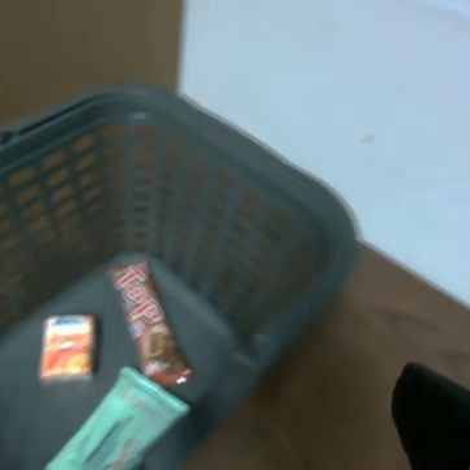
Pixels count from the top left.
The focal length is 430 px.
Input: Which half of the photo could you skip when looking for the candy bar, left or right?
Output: right
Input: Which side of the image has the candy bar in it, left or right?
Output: left
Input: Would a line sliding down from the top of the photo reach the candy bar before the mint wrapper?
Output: yes
